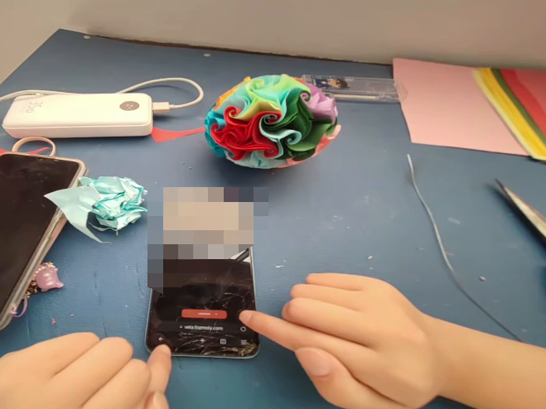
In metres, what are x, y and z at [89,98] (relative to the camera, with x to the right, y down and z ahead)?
(-0.190, -0.152, 0.233)

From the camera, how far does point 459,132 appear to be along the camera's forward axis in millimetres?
389

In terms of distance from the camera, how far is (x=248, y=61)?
396mm

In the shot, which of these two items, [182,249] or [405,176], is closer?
[182,249]

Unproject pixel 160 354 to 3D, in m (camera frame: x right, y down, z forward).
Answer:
(-0.062, 0.113, 0.138)

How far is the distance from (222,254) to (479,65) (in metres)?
0.522

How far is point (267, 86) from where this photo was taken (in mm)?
199

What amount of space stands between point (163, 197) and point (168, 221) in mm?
36

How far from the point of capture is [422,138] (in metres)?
0.367

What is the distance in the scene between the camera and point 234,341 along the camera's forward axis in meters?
0.176

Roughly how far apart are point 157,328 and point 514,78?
1.982ft

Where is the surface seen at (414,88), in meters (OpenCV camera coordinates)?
(0.175, -0.205, 0.422)

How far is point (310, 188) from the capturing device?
0.279 meters

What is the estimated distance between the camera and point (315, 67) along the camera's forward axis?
0.421 m

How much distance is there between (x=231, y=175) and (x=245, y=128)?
0.259ft

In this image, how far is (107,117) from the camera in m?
0.231

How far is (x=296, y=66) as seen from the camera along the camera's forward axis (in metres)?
0.412

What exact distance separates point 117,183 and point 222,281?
13.0 centimetres

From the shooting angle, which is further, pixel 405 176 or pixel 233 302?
pixel 405 176

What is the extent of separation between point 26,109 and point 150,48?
25.3 cm
